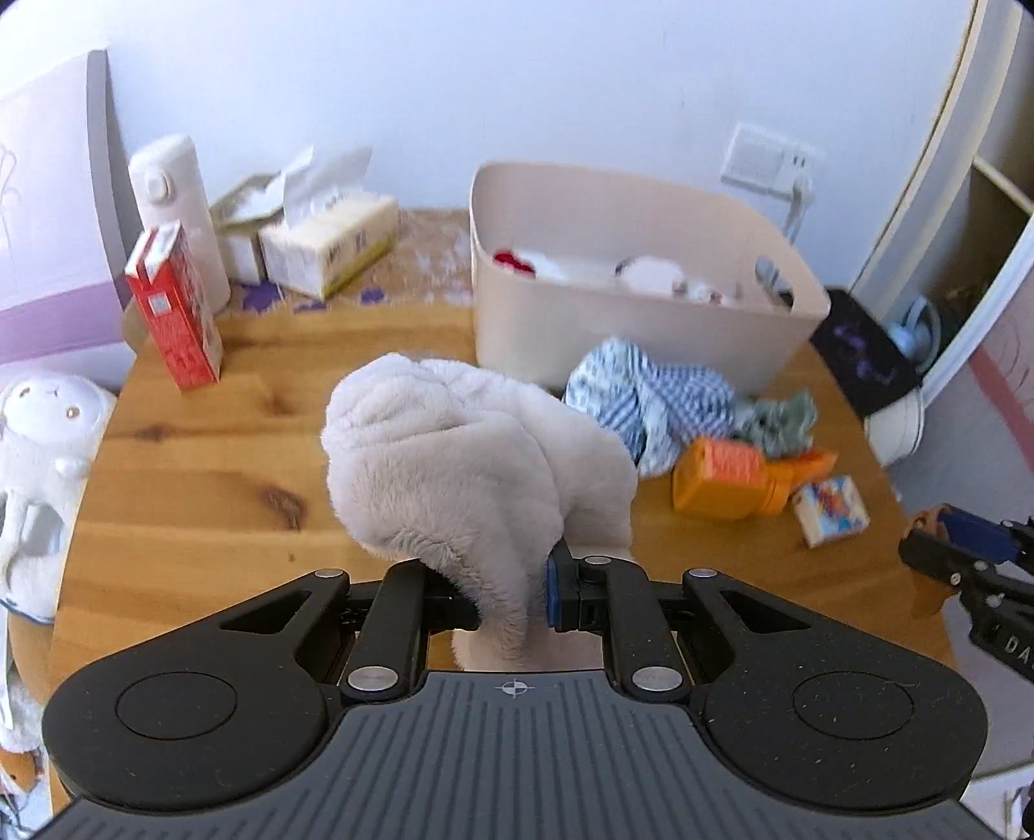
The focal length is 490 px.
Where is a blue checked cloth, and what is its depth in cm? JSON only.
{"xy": [658, 409], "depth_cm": 29.6}
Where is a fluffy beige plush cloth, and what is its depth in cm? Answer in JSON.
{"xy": [461, 468], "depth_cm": 11.3}
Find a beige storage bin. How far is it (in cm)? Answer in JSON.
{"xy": [536, 327], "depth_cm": 31.6}
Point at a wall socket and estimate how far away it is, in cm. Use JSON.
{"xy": [766, 161], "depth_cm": 53.1}
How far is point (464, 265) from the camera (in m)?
0.48
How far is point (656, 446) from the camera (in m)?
0.30
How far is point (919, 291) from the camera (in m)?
0.71
